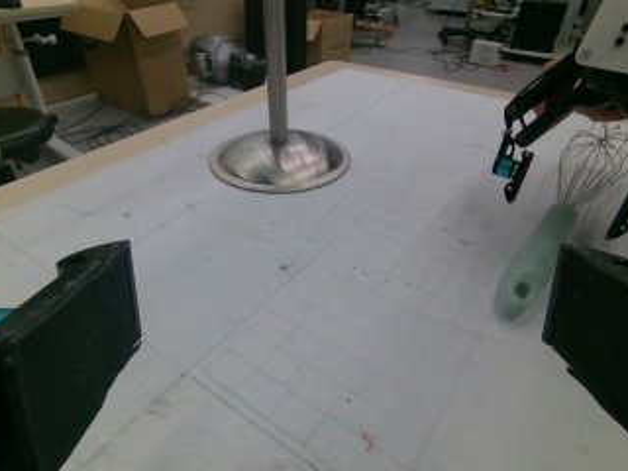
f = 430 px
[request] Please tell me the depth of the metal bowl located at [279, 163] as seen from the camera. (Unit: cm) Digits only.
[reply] 43.6
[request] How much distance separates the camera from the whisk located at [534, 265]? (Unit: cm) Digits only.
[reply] 28.9
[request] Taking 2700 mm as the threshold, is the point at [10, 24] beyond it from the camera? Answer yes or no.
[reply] no
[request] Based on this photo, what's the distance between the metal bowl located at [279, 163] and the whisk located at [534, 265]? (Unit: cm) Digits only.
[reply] 25.3
